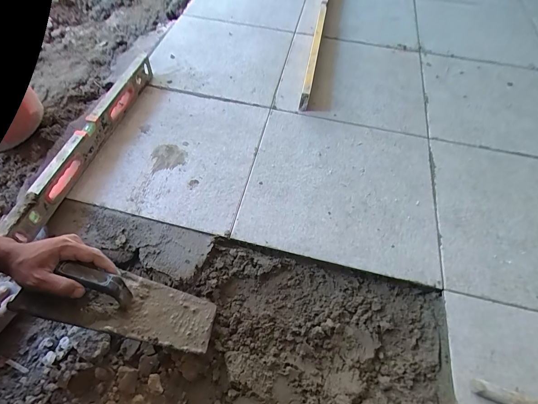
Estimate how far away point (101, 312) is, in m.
0.439
